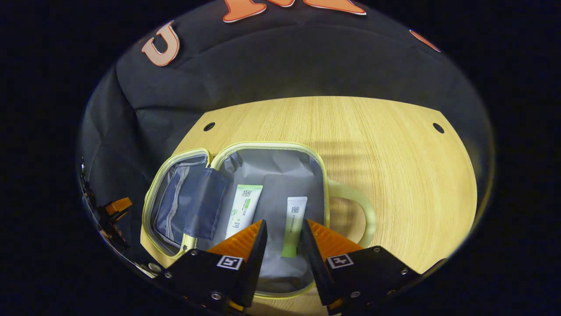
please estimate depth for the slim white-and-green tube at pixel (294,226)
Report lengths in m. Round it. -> 0.20
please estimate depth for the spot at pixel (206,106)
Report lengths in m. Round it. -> 0.50
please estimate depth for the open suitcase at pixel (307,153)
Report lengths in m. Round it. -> 0.22
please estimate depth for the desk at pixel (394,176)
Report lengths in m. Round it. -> 0.22
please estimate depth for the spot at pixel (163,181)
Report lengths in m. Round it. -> 0.27
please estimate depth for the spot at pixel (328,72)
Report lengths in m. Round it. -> 0.30
